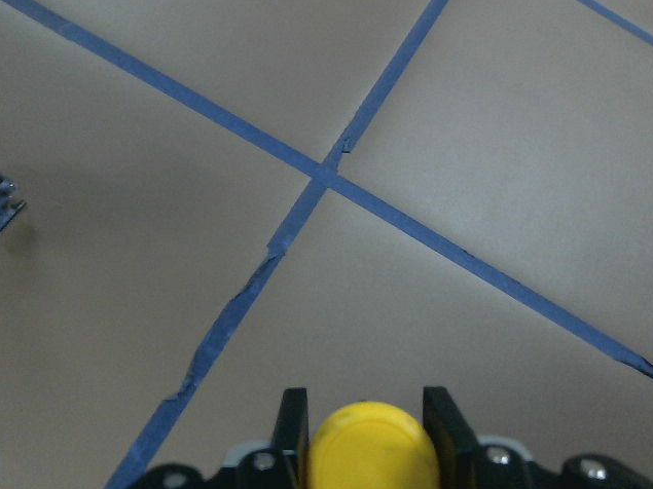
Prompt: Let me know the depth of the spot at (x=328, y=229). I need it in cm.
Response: It's 25 cm away.

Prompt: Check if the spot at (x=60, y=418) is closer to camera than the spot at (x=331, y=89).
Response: Yes.

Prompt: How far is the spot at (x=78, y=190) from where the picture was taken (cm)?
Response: Approximately 23 cm.

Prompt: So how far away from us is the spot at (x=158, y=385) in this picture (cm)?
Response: Estimated at 21 cm.

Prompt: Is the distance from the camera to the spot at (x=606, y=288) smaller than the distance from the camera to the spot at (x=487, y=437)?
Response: No.

